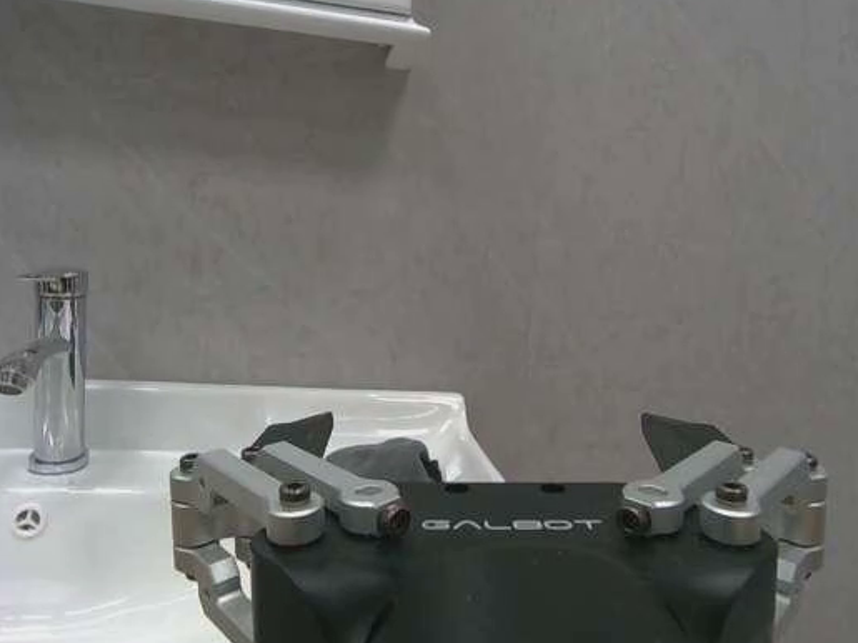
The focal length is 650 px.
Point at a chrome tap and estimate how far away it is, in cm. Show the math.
Position in the image: (55, 428)
Edges: (37, 274), (37, 473)
Size in the image = 473 - 274 = 199 px
True size ≈ 19.0 cm
Distance from the camera = focal length · true size / size in the image = 650 · 19.0 / 199 = 62.1 cm
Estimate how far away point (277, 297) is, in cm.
71.4
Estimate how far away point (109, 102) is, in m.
0.667
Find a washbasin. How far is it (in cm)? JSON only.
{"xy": [55, 578], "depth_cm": 55.0}
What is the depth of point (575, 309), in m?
0.789
